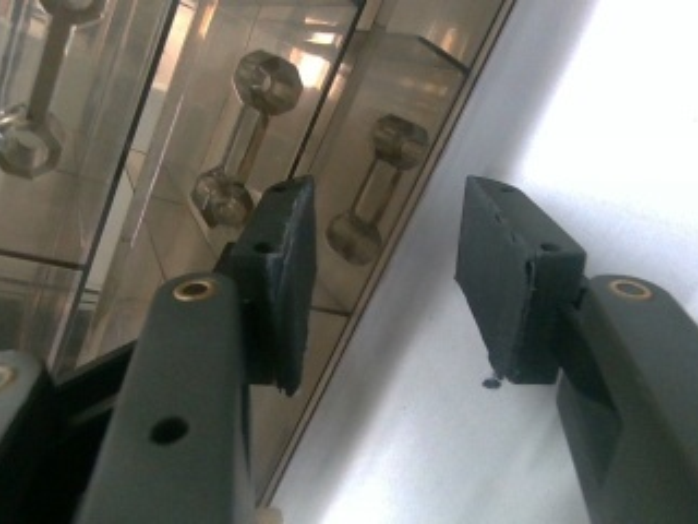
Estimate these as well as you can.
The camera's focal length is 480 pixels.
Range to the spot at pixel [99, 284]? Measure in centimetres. 9.8 cm or so.
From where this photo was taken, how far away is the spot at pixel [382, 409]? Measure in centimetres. The depth is 12.4 cm.
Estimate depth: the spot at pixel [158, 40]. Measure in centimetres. 8.2 cm from the camera.
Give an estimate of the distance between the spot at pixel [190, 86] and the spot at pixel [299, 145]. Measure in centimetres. ~2.4 cm
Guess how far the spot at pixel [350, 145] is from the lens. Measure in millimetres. Estimated at 108 mm.
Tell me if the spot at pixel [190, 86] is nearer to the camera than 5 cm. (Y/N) N
